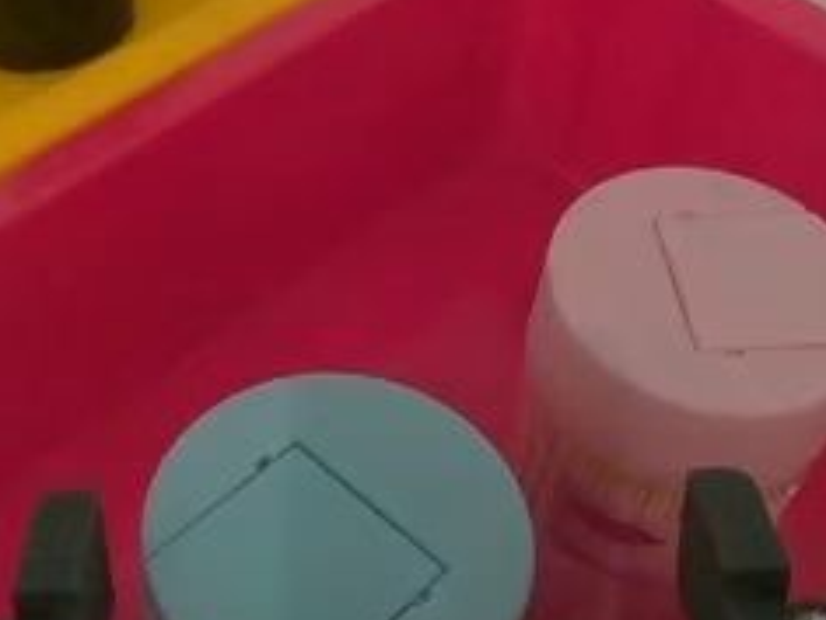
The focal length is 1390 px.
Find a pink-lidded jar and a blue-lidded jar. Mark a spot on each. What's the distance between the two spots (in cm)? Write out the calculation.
Pink-lidded jar: at (701, 310), depth ≈ 20.4 cm
Blue-lidded jar: at (337, 555), depth ≈ 17.1 cm
Difference in the image plane ≈ 6.1 cm
Depth difference = 20.4 − 17.1 = 3.3 cm
Total distance = √(difference in the image plane² + depth difference²) = √(6.1² + 3.3²) = 6.9 cm
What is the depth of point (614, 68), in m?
0.309
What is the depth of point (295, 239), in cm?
29.8
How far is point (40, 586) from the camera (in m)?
0.154
